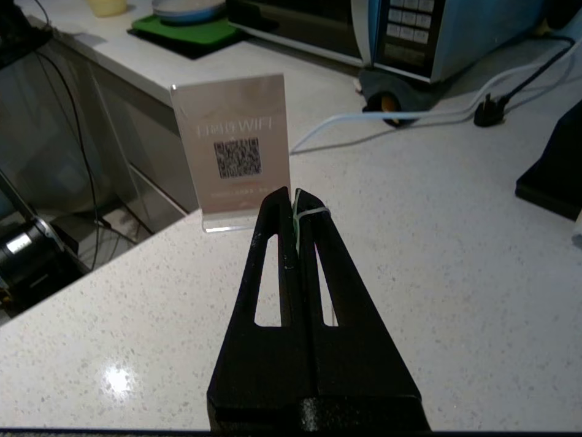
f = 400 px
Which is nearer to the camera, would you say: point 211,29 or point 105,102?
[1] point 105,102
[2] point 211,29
[2] point 211,29
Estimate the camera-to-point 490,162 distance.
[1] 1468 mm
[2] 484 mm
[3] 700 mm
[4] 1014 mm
[2] 484 mm
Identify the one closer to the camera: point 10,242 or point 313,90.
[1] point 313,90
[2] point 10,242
[1] point 313,90
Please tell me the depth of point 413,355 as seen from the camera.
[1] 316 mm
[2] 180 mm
[1] 316 mm
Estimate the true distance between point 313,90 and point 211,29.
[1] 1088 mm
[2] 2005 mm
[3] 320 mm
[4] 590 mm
[3] 320 mm
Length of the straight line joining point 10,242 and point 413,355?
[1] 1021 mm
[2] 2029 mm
[1] 1021 mm
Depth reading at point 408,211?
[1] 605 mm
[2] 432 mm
[2] 432 mm
